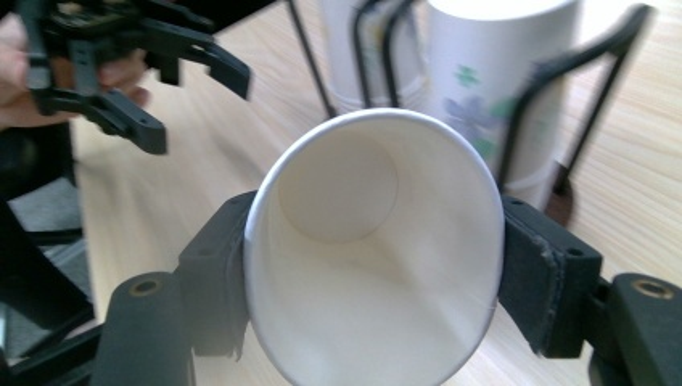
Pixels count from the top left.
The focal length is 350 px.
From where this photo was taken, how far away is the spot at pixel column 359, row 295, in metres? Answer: Around 0.112 metres.
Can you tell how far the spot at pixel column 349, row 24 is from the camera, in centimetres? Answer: Around 20.0 centimetres.
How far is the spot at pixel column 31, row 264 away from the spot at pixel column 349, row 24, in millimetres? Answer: Around 456 millimetres.
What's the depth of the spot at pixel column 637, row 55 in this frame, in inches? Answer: Around 11.1 inches.
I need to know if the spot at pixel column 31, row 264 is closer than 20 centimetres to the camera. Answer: No.
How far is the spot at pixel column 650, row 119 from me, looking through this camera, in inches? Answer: Around 9.5 inches.
